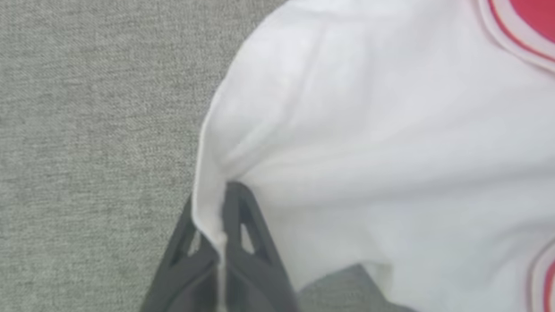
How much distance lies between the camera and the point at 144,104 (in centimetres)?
15.2

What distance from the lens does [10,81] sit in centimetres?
15.3

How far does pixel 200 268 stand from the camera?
0.251ft

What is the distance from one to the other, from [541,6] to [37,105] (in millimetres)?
181

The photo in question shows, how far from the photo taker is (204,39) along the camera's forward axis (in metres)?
0.158

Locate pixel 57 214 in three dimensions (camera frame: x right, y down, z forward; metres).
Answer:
(-0.075, 0.020, 0.143)

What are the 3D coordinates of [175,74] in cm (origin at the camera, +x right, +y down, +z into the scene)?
(-3.6, -2.9, 15.5)

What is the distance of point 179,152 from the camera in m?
0.148

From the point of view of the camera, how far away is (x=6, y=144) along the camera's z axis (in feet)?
0.484

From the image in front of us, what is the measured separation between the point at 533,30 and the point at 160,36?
12.8 centimetres

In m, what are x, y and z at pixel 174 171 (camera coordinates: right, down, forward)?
(-0.035, 0.005, 0.147)

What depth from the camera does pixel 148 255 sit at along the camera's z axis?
0.463 feet

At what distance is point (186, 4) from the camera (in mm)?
162

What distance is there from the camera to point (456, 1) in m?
0.151

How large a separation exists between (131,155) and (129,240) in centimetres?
2.9
